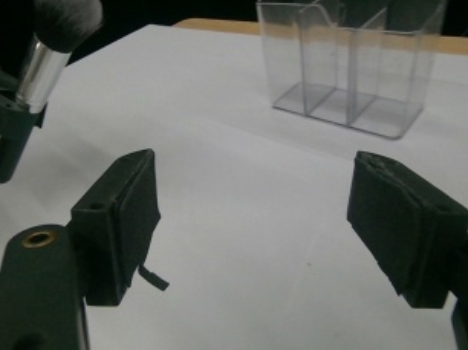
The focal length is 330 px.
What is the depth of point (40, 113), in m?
0.219
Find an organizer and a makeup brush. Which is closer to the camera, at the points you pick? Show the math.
Organizer: at (351, 32), depth ≈ 23.2 cm
Makeup brush: at (66, 2), depth ≈ 16.9 cm
Comparison: 16.9 < 23.2
Answer: makeup brush
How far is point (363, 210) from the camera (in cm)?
9.6
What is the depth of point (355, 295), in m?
0.177
